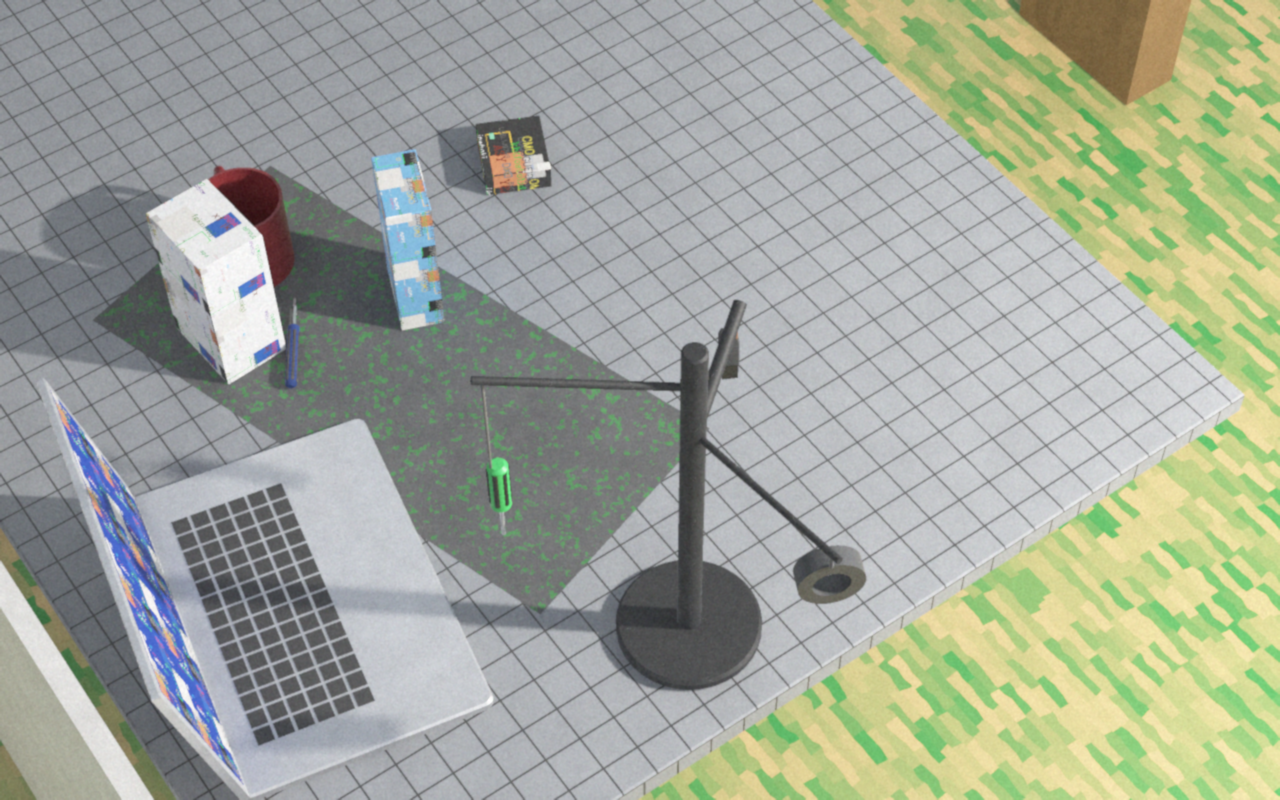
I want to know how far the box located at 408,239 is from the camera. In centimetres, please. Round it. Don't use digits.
two hundred twenty centimetres

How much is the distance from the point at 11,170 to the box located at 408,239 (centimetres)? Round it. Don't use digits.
fifty-three centimetres

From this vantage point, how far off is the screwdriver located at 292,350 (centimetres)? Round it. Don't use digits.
two hundred twenty-eight centimetres

